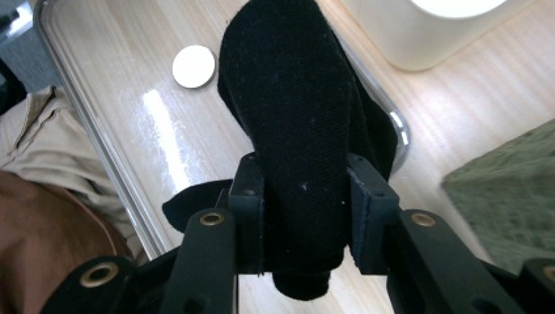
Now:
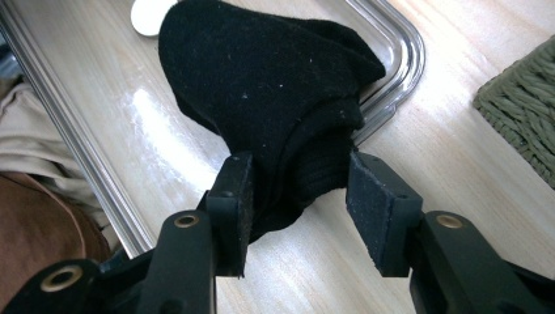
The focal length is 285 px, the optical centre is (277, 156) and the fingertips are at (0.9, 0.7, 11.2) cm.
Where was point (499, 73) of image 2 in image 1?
[463, 165]
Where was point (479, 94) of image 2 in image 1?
[447, 179]
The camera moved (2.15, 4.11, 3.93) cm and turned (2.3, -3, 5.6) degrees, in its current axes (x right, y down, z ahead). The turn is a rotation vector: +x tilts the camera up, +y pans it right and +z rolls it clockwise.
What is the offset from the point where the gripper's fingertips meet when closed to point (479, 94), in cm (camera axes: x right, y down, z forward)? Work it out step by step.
Match in image 1: (447, 179)
Lens distortion: small
Corrected for the turn = (447, 179) rotated by (-2.3, 3, -5.6) degrees = (471, 173)
Disparity in y = 173 − 94 = 79 px
Pixels from centre = 173 − 156 = 17 px
Depth = (focal length × move down − pixels from centre × move ahead) / disparity = (285 × 4.11 − 17 × 3.93) / 79 = (1171.35 − 66.81) / 79 = 1104.54 / 79 = 14.0 cm
Right of the camera ≈ 10.1 cm
Down from the camera ≈ -3.0 cm
Offset = (right, down, depth) − fingertips = (10.1, -3.0, 14.0) − (0.9, 0.7, 11.2) = (9.2, -3.7, 2.8) cm
Would the fingertips close on that exact spot? no
